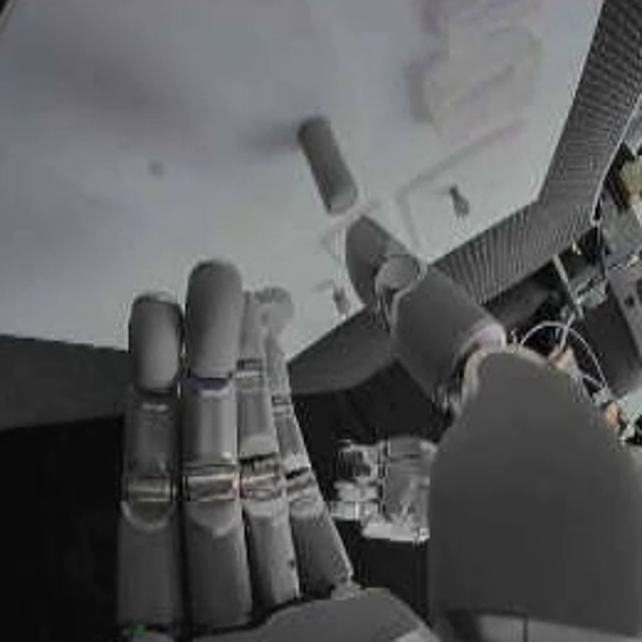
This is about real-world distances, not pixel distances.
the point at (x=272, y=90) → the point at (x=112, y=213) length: 88 millimetres
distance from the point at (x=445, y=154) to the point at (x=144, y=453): 241 millimetres
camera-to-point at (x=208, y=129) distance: 140 millimetres
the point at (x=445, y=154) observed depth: 230 millimetres
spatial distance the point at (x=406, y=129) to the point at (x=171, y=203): 143 millimetres
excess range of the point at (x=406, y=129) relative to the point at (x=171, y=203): 39 millimetres
